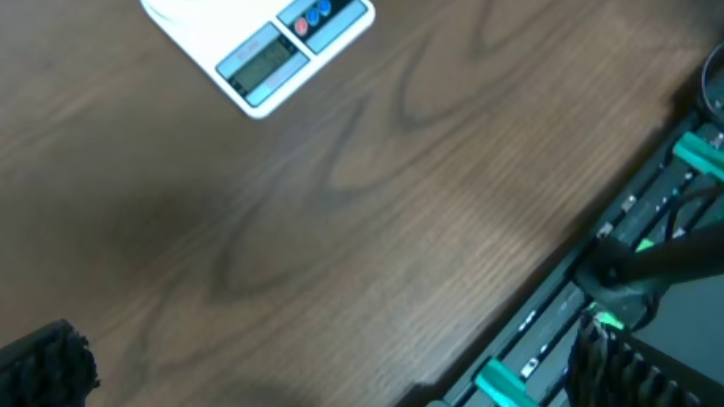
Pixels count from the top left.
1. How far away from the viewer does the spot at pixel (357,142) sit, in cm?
Approx. 44.2 centimeters
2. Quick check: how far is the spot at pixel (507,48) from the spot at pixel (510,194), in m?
Approx. 0.139 meters
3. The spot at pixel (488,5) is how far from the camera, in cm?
Approx. 47.6 centimeters
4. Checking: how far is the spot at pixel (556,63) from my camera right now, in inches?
Approx. 18.0 inches
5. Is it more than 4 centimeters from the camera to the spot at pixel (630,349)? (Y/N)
Y
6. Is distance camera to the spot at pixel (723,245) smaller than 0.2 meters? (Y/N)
N
